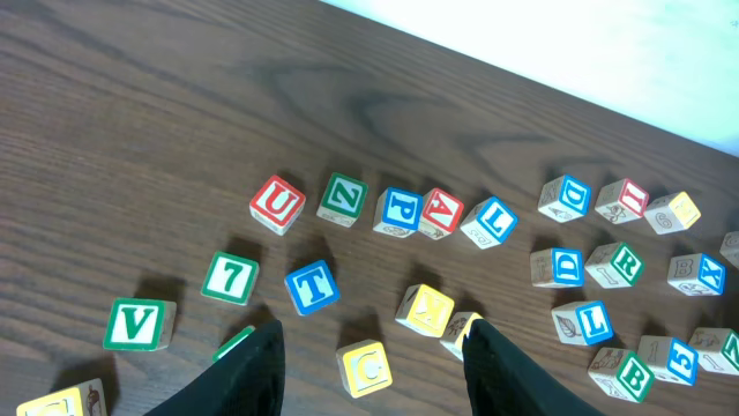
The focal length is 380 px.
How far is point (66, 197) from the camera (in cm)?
26.6
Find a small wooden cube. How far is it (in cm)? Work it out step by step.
Location: (360, 357)
Edge pixels: (355, 343), (372, 392)
Span in pixels = sqrt((372 - 355)**2 + (392 - 343)**2) = 52 px
Actual span ~ 3.4 cm
Depth = focal length * actual span / span in pixels = 380 * 3.4 / 52 = 24.8 cm
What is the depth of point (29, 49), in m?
0.288
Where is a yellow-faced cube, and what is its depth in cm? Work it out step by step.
Location: (427, 305)
Edge pixels: (416, 330), (435, 290)
Span in pixels = sqrt((435 - 416)**2 + (330 - 290)**2) = 44 px
Actual span ~ 3.2 cm
Depth = focal length * actual span / span in pixels = 380 * 3.2 / 44 = 27.6 cm
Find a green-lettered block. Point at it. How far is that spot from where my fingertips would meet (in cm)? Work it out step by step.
Where the fingertips would meet: at (368, 341), depth ~ 9.5 cm
Green-lettered block: at (234, 270), depth ~ 25.3 cm
Ahead = object depth - fingertip depth = 25.3 - 9.5 = 15.8 cm
Right of the fingertips ~ -9.2 cm
Down from the fingertips ~ 0.9 cm
Straight-line distance = sqrt(ahead**2 + right**2 + down**2) = sqrt(15.8**2 + (-9.2)**2 + 0.9**2) = 18.3 cm
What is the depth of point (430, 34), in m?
0.381
